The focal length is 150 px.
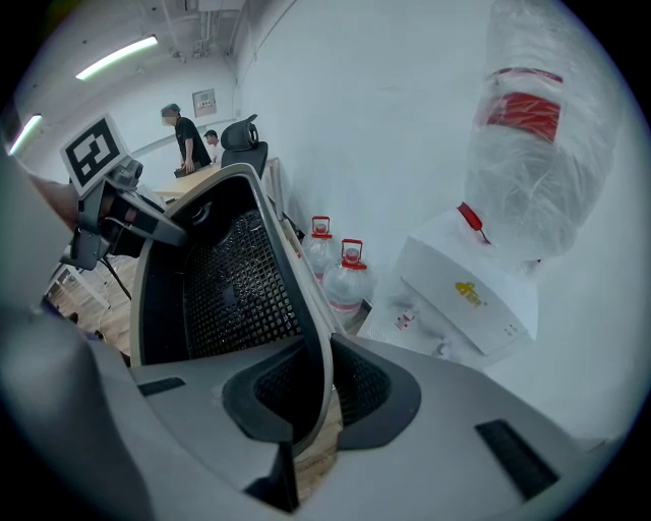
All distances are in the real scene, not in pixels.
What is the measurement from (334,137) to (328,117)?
0.428 feet

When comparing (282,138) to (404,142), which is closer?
(404,142)

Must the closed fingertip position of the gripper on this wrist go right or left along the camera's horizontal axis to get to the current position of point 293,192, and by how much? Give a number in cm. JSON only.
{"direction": "left", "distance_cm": 30.6}

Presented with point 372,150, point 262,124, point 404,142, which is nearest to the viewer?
point 404,142

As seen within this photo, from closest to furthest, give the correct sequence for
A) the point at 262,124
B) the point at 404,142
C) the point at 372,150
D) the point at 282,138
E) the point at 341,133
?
1. the point at 404,142
2. the point at 372,150
3. the point at 341,133
4. the point at 282,138
5. the point at 262,124

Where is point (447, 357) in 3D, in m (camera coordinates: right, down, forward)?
(0.289, 0.236, 0.272)

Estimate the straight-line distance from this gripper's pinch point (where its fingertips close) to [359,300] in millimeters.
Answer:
758

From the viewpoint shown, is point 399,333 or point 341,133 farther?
point 341,133

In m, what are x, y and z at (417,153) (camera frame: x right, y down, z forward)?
(0.304, -0.352, 0.407)

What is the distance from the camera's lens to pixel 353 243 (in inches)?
30.58

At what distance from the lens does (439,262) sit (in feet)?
0.756

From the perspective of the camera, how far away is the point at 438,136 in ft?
1.062

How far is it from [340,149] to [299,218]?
87.5 centimetres

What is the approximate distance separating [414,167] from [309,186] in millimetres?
824

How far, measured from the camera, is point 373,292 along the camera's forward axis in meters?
0.894

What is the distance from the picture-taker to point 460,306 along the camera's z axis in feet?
0.703

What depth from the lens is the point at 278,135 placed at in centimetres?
122.6

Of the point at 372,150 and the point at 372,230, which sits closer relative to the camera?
the point at 372,150

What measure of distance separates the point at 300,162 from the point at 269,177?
69.9 cm

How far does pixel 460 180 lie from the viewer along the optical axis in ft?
1.090

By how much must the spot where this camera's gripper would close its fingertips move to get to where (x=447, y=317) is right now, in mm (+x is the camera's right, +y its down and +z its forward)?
(253, 67, 147)

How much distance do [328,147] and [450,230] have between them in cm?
80.7

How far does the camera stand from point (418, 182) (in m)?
0.450

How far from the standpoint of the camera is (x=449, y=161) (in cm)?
33.5

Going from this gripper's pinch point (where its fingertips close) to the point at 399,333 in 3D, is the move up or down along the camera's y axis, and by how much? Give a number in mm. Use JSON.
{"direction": "down", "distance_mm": 182}

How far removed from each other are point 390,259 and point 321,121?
2.812 ft

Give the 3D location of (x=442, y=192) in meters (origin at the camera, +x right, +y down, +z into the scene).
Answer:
(0.369, -0.209, 0.394)
